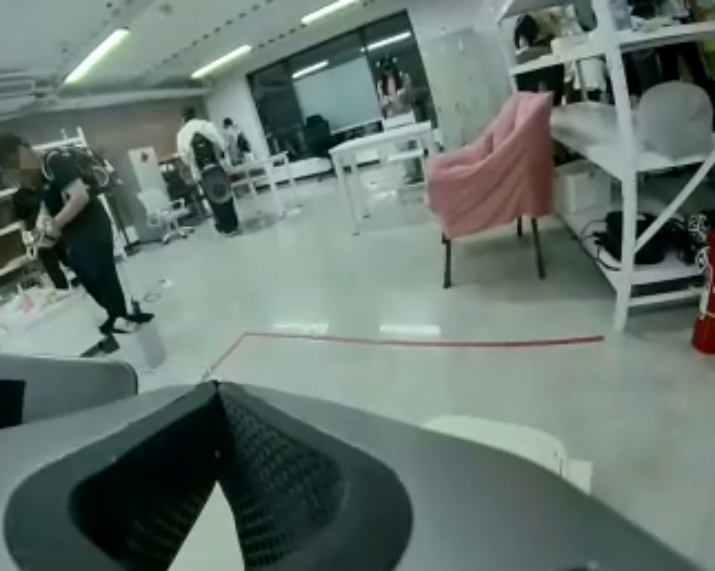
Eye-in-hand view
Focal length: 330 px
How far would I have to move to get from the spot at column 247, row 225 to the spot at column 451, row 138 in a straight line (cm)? That's roughly 330.3 cm.
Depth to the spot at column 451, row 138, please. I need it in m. Roughly 4.969 m.
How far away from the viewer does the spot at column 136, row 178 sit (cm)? Looks like 376.8 cm.
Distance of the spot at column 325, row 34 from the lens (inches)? It's 170.8 in away.
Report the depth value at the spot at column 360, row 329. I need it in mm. That's 1655 mm.
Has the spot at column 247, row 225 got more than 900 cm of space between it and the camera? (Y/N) N.
